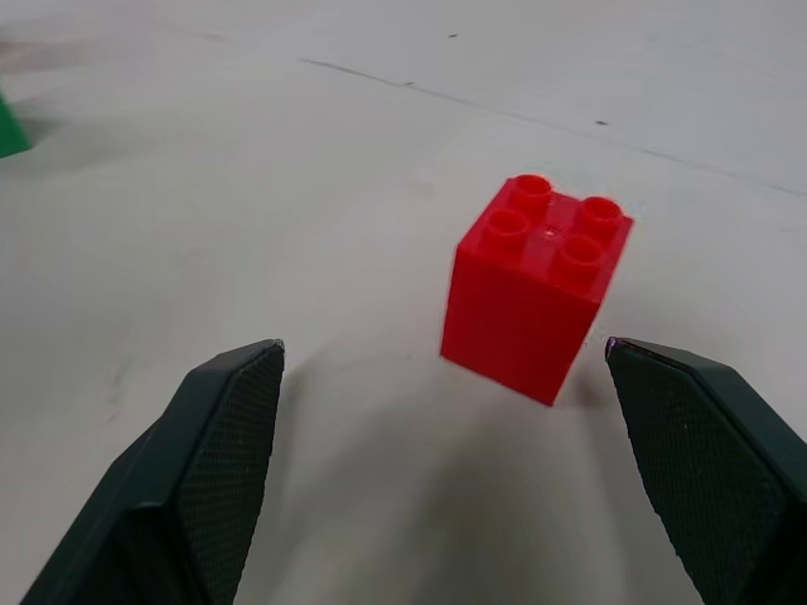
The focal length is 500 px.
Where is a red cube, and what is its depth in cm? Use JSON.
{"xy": [536, 259], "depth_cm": 10.1}
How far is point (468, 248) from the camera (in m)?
0.103
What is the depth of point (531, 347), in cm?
10.8
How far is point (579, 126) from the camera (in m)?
0.212
